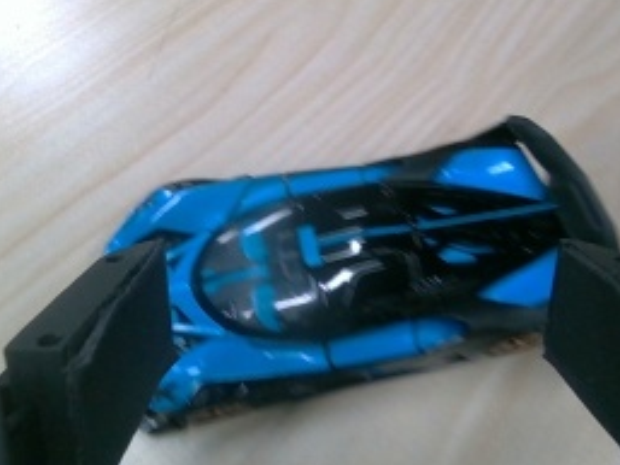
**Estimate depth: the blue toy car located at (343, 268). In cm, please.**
14.5 centimeters

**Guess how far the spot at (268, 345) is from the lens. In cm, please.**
13.7 centimeters

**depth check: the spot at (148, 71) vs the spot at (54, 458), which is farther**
The spot at (148, 71)

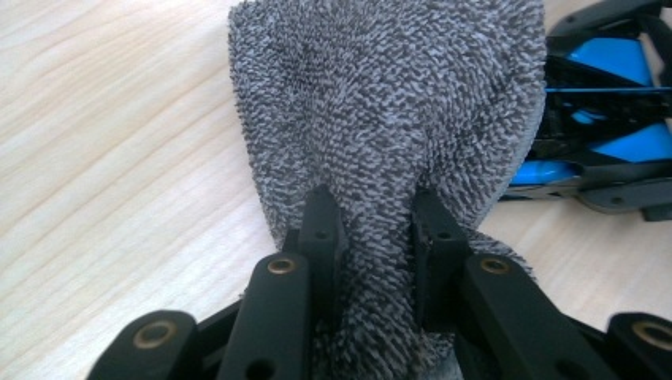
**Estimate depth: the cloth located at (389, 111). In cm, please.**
8.5 centimeters

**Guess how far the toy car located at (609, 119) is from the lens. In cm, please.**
12.7 centimeters

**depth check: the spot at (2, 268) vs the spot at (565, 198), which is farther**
The spot at (565, 198)

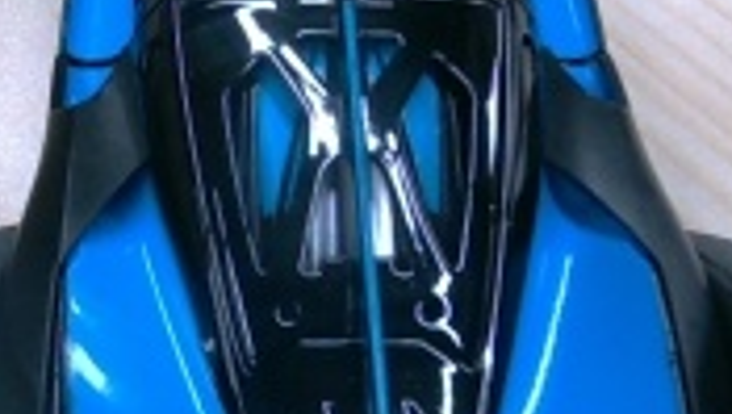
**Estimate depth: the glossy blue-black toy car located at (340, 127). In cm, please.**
7.6 centimeters

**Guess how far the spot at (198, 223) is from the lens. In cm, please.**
7.3 centimeters

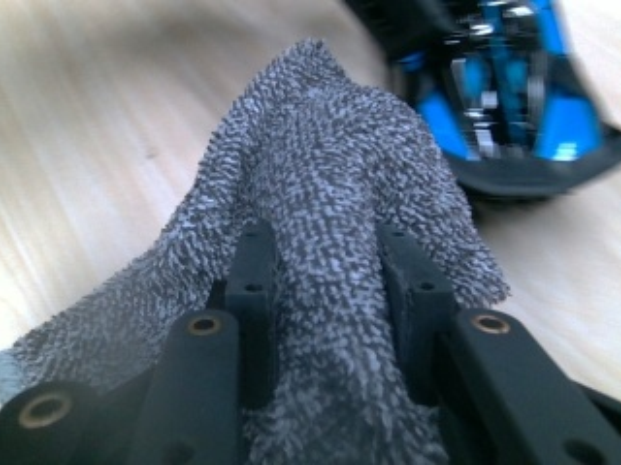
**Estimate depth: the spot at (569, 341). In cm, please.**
13.8 centimeters

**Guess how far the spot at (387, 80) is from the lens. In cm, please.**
18.8 centimeters

